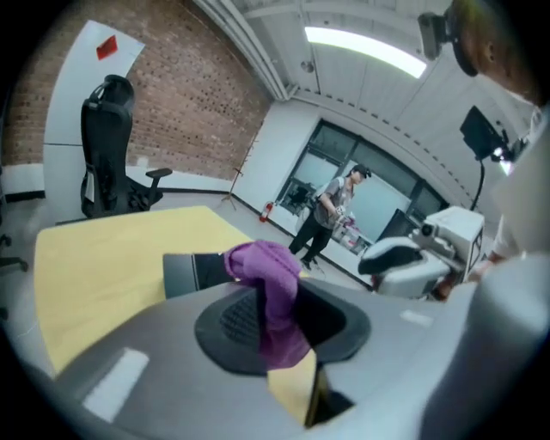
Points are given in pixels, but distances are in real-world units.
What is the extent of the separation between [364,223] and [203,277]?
301.6 centimetres

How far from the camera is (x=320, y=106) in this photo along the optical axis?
207.1 cm

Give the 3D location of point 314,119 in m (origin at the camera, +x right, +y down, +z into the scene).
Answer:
(0.809, -1.992, 2.220)

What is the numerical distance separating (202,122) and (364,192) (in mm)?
3196

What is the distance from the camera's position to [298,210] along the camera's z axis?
2852 millimetres

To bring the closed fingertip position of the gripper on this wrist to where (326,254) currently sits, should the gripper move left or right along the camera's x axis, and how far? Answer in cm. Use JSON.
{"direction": "right", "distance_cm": 106.7}

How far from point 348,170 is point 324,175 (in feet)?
1.71

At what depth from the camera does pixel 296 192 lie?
9.250ft

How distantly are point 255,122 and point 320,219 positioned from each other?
2.45 meters

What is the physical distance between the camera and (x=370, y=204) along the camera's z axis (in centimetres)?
234.7

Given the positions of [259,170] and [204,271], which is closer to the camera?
[204,271]

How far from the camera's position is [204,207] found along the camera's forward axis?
0.54 meters

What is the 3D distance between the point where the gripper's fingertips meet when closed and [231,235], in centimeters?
40.2

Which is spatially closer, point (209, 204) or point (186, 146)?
point (186, 146)

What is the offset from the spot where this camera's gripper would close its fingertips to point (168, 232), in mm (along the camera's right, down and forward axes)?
(-305, -12, 194)

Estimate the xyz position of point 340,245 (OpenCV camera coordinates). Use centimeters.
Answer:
(134.2, 56.8, 247.0)

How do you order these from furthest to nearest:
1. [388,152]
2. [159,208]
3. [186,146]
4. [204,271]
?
1. [388,152]
2. [186,146]
3. [159,208]
4. [204,271]

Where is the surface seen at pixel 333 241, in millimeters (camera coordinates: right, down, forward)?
(1178, 477, 2502)

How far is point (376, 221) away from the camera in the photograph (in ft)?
7.68

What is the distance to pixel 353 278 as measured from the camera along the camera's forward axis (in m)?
2.35

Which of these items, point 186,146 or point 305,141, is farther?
point 305,141

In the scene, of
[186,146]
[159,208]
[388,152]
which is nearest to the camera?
[159,208]

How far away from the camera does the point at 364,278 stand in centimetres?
227.2

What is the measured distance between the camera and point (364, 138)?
7.096ft

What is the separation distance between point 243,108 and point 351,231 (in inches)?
125.73

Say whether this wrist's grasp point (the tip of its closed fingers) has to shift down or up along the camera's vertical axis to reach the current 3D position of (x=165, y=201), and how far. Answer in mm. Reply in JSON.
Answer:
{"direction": "up", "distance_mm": 286}

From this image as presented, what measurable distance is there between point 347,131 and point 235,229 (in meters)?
3.11
